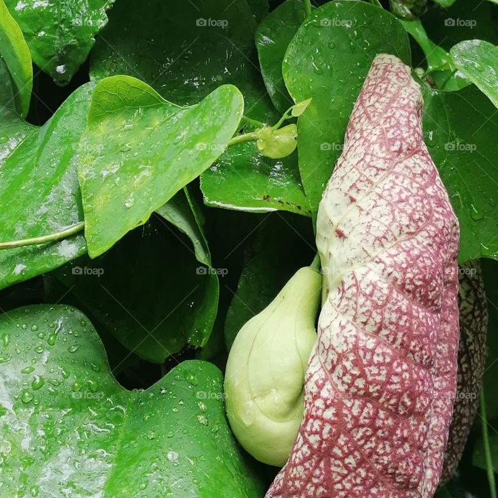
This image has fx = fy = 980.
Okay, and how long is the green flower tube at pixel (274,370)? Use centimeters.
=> around 5.7 cm
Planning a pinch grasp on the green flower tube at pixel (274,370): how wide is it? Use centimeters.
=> around 2.3 cm
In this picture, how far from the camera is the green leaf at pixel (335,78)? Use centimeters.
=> around 32.0 cm
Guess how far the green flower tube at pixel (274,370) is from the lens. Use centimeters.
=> around 28.7 cm
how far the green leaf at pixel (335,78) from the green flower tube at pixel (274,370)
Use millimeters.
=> around 99 mm
